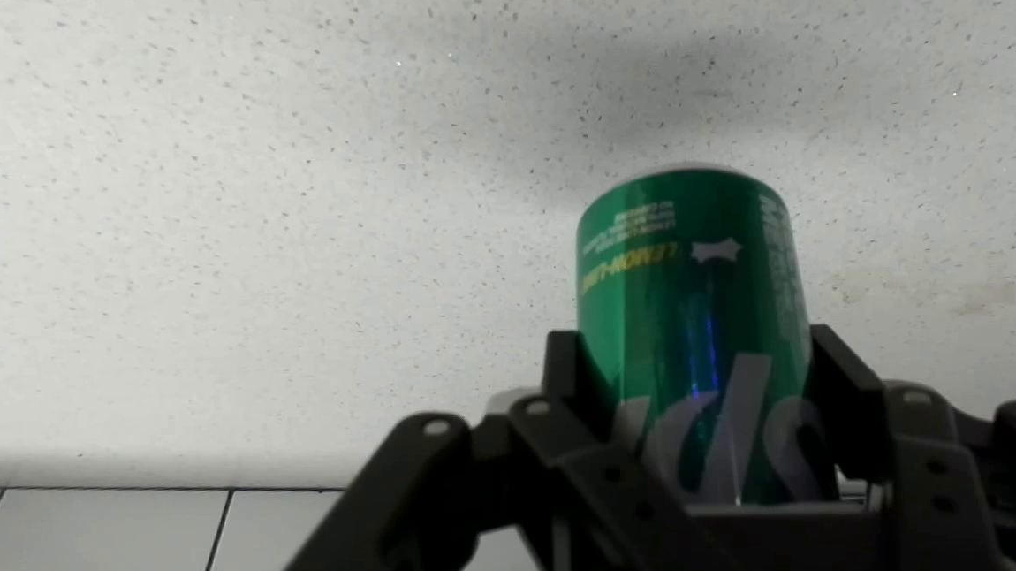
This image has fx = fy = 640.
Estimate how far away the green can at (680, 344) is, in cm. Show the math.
True span ≈ 5.0 cm
Opposite edges: (589, 360), (807, 322)
Apparent span = √((807 − 589)² + (360 − 322)²) = 221 px
Depth = focal length × true span ÷ apparent span = 640 × 5.0 ÷ 221 = 14.5 cm
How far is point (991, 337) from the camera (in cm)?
46.6
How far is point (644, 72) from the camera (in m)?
0.288
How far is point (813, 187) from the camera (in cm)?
34.6
